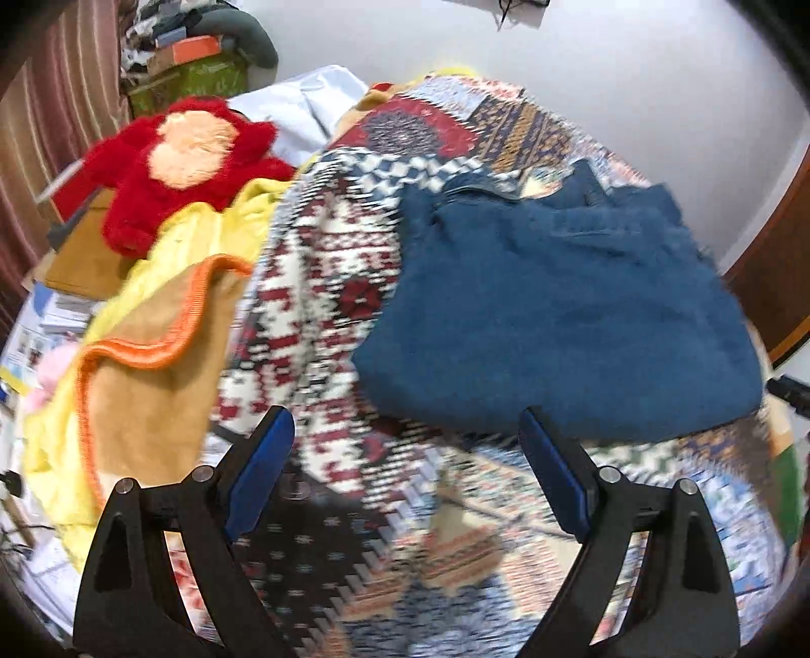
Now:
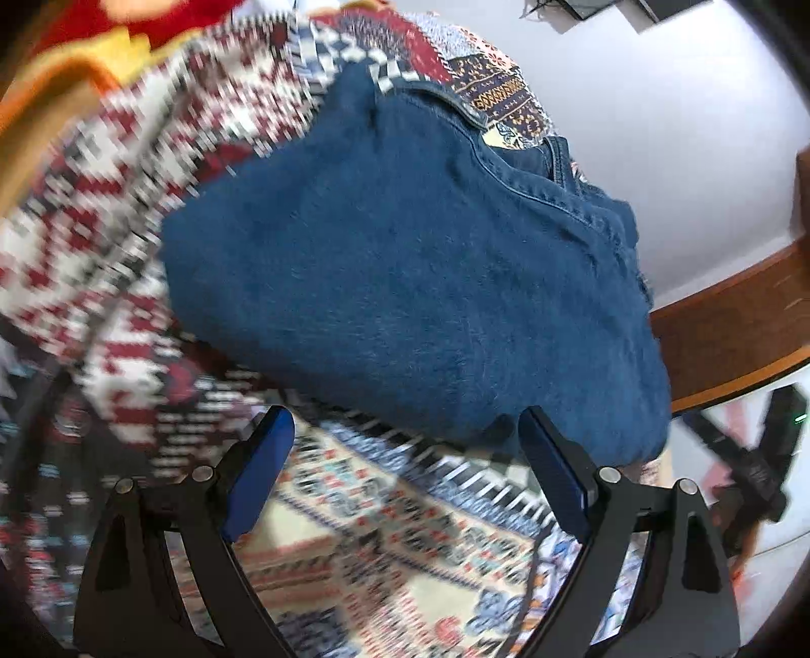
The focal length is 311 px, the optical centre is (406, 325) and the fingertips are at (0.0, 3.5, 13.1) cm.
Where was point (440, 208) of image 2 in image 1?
[513, 281]
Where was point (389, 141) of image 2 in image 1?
[460, 243]
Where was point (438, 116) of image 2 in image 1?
[486, 205]
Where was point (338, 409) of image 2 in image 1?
[485, 436]
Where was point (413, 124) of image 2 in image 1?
[472, 221]
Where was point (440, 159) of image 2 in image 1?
[499, 240]
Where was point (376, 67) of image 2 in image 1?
[421, 173]
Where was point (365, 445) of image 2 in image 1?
[507, 456]
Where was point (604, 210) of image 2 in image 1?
[640, 210]
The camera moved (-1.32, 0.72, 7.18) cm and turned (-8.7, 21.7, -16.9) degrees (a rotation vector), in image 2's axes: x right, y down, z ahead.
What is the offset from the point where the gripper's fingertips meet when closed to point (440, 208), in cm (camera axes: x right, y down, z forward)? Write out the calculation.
Same point in image 1: (513, 281)
Lens distortion: too large to triangulate
Estimated depth ~ 15.0 cm
Right of the camera ~ 1.7 cm
Down from the camera ~ -6.0 cm
From the fingertips = (right, down, depth) - fingertips = (1.7, -6.0, 15.0) - (0.0, 3.5, 13.1) = (1.7, -9.5, 1.9) cm
Between the fingers? no
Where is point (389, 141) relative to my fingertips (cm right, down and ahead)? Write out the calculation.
Same point in image 1: (460, 243)
Lens distortion: too large to triangulate
Estimated depth ~ 14.9 cm
Right of the camera ~ -1.0 cm
Down from the camera ~ -10.1 cm
From the fingertips = (right, down, depth) - fingertips = (-1.0, -10.1, 14.9) - (0.0, 3.5, 13.1) = (-1.0, -13.6, 1.8) cm
Between the fingers? no
